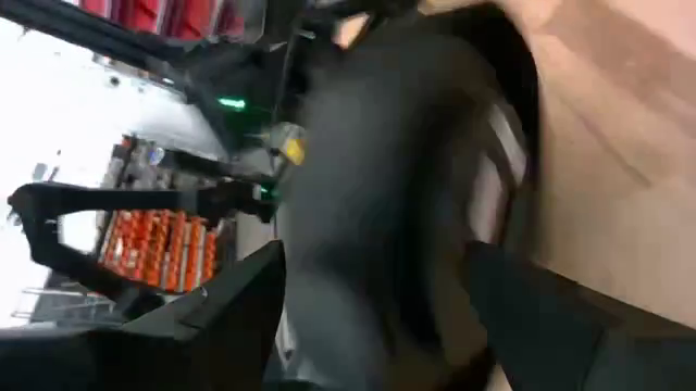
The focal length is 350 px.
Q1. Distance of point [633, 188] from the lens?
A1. Estimated at 18.9 cm.

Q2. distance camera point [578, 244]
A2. Roughly 20.7 cm.

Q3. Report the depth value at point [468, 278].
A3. 10.5 cm or so.

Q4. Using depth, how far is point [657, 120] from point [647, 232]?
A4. 6.1 cm

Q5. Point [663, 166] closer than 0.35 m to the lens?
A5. Yes

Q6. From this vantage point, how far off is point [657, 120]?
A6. Somewhere near 18.7 cm.

